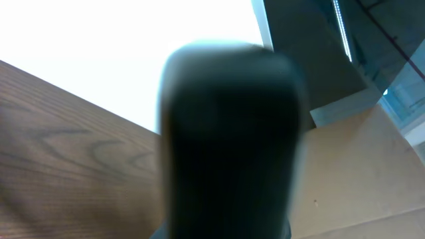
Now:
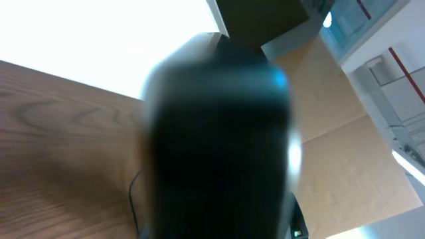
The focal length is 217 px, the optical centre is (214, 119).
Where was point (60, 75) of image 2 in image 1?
[128, 118]
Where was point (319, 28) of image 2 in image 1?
[379, 98]
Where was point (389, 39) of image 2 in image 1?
out of view
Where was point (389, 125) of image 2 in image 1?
out of view
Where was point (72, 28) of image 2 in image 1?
[151, 82]
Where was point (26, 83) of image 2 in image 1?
[103, 123]
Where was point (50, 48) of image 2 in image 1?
[129, 96]
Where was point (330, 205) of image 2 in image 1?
out of view
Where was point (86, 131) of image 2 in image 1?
[139, 174]
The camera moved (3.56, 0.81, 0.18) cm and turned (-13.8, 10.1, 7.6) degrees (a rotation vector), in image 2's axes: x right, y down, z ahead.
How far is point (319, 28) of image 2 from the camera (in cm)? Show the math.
In image 1: (379, 98)
Lens distortion: small
Corrected for the turn = (379, 98) rotated by (13.8, -10.1, -7.6) degrees = (326, 30)
Parallax in x = 326 - 319 = 7 px, too small to triangulate
Depth ≈ 99.1 cm
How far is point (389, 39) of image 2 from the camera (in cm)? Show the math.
In image 1: out of view, so can't triangulate
Depth ≈ 190.5 cm
